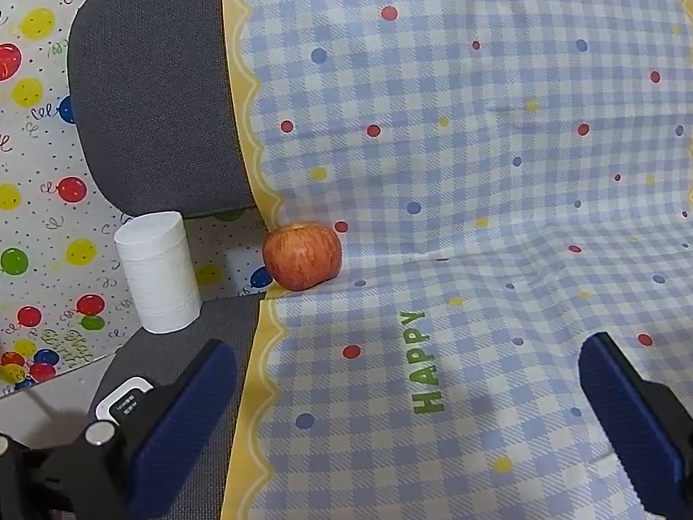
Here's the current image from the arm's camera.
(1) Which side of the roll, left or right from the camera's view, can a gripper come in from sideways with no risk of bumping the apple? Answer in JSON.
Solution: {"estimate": "left"}
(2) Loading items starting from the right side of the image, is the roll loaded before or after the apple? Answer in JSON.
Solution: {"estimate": "after"}
